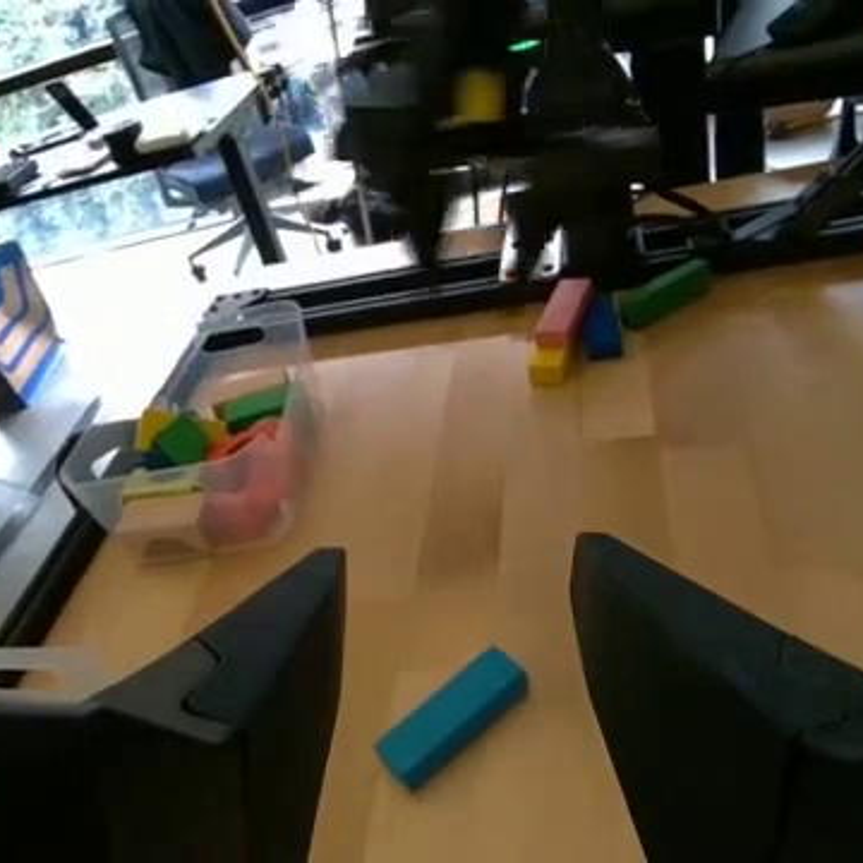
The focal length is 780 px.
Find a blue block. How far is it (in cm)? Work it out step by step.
Location: (451, 715)
Endpoints: (390, 771), (517, 662)
Span in the image = √((517 − 390)² + (771 − 662)²) = 167 px
Actual span ≈ 7.7 cm
Distance from the camera = focal length × actual span ÷ span in the image = 780 × 7.7 ÷ 167 = 36.0 cm
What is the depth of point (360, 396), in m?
0.615
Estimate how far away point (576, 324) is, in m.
0.565
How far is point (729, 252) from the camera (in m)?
0.596
